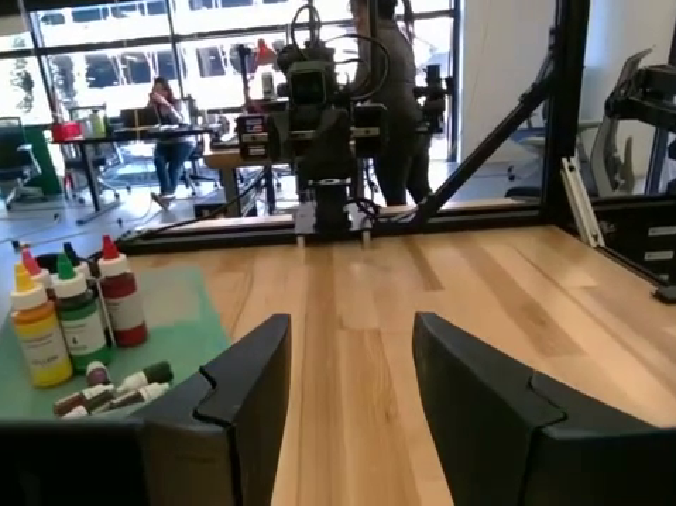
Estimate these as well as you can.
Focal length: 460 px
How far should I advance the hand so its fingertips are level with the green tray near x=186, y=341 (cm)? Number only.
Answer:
32.4
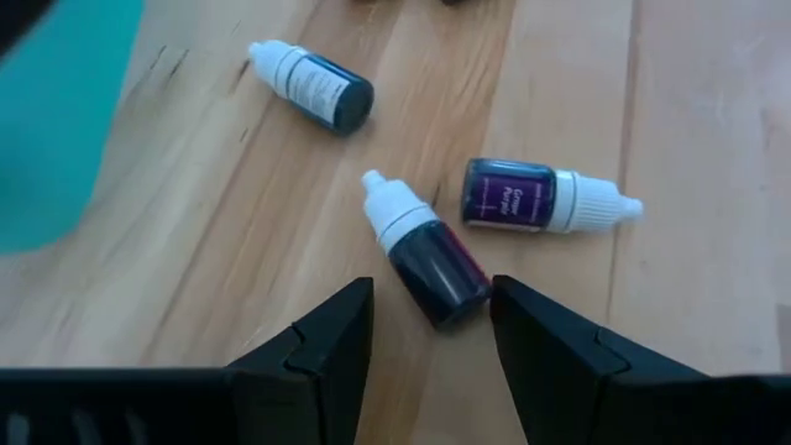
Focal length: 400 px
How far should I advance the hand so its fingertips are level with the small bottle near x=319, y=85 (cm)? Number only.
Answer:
3.4
